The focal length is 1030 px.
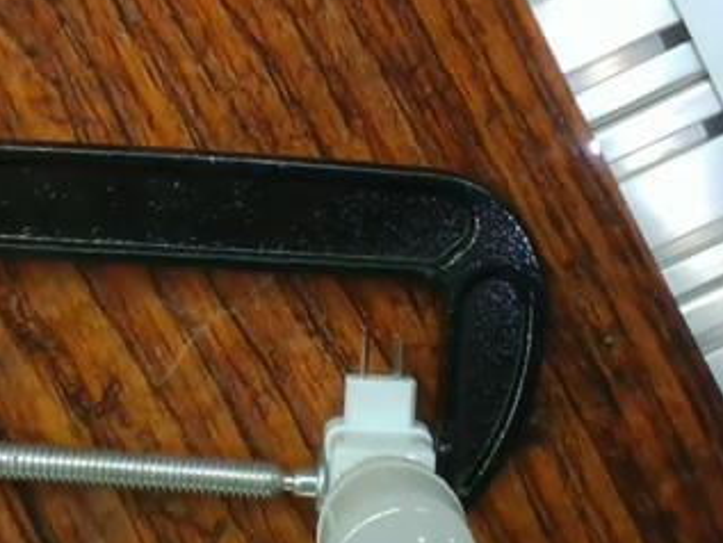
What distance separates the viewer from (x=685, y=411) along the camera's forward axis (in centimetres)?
42.3

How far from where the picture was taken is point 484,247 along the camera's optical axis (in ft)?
1.317

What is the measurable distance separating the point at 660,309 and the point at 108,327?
22.2cm

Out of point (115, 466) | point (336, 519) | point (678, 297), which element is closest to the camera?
point (336, 519)

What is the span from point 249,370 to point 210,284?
0.038 m

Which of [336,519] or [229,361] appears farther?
[229,361]

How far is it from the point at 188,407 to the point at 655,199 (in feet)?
0.675

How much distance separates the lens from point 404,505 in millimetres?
316

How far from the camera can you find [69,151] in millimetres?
392

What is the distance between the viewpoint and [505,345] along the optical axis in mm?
403

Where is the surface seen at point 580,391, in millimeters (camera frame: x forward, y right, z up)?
(421, 89, -49)

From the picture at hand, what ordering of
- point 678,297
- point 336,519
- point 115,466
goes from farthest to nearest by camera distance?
point 678,297 > point 115,466 > point 336,519

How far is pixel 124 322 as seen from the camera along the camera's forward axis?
40.9cm

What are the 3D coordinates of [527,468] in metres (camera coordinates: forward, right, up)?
(0.422, 0.068, -0.081)

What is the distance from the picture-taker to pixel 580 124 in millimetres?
413

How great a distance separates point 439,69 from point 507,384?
127mm

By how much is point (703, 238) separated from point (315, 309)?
159 millimetres

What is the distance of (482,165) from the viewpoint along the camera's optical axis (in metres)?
0.413

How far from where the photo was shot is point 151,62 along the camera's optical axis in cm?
40.3

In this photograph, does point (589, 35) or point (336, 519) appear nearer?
point (336, 519)

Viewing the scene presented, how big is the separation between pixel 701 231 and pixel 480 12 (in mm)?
125

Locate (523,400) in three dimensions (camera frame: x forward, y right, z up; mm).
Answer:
(404, 63, -50)
